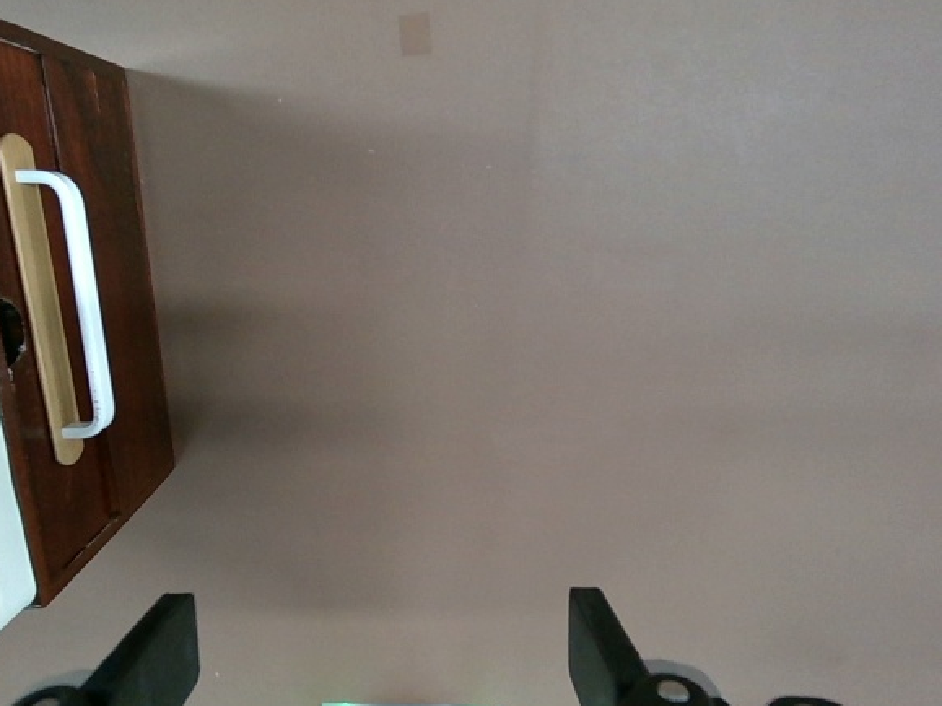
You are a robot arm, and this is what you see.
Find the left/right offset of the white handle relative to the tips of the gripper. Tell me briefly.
Best guess: 0.198 m to the left.
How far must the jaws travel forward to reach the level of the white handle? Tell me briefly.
About 0.235 m along the axis.
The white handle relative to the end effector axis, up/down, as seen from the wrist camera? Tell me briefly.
Go 0.113 m up.
